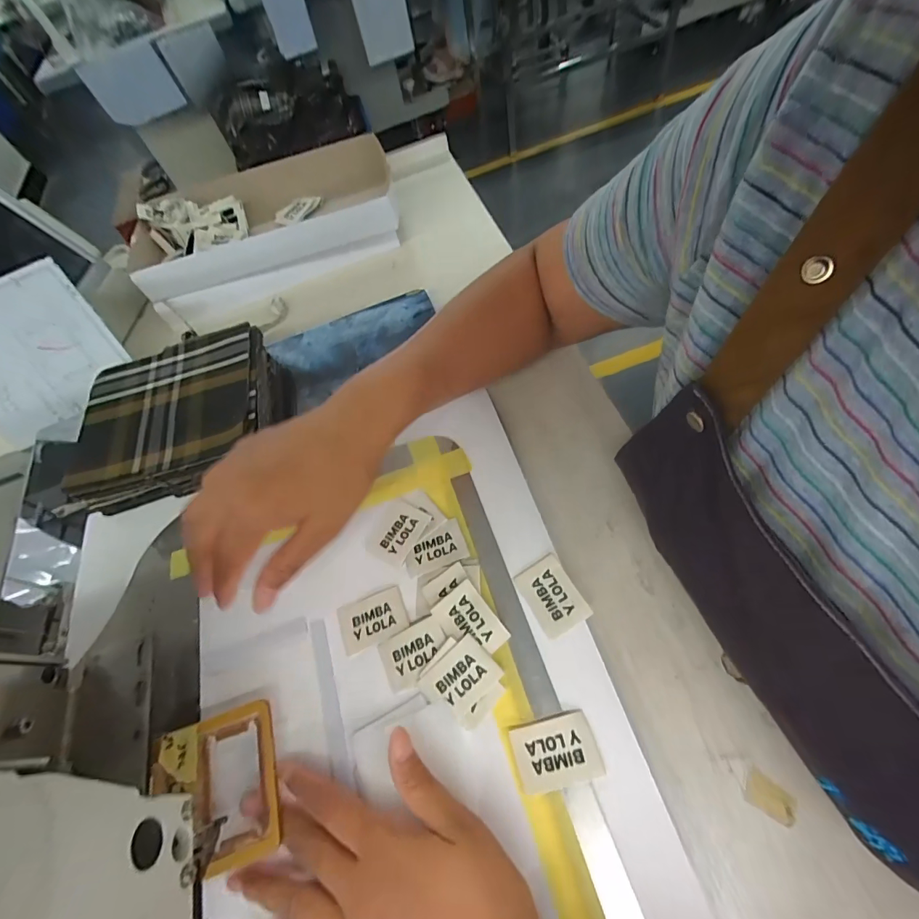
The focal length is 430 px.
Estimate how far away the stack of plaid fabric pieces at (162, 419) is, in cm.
41.4
